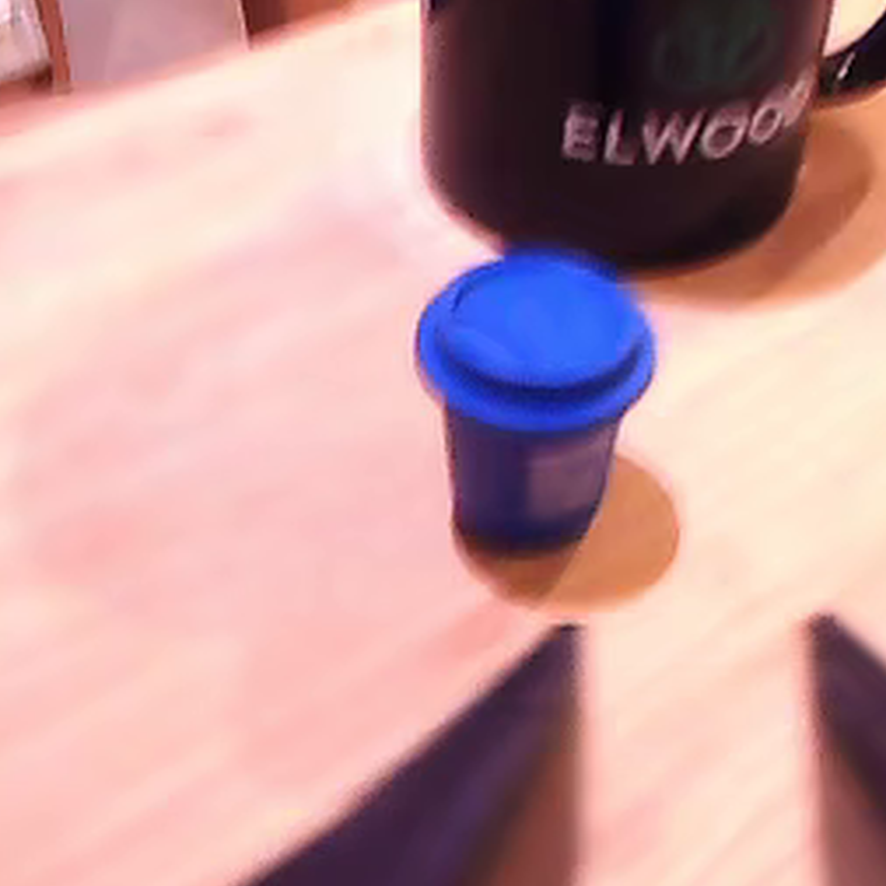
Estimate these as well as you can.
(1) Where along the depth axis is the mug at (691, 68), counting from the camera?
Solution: The depth is 11.0 in.
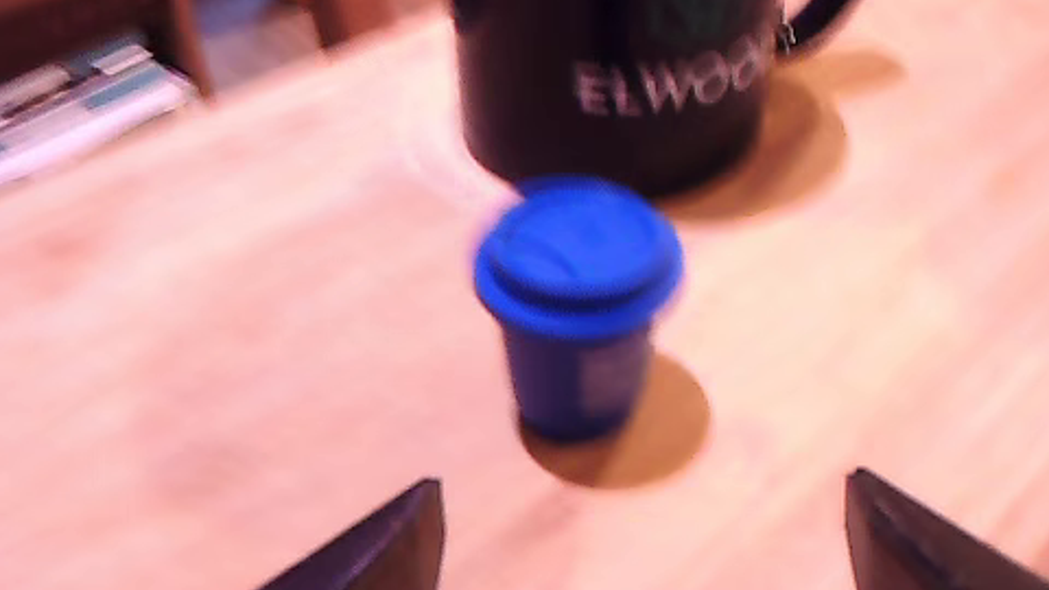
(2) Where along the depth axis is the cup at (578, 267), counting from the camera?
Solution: The depth is 6.3 in.
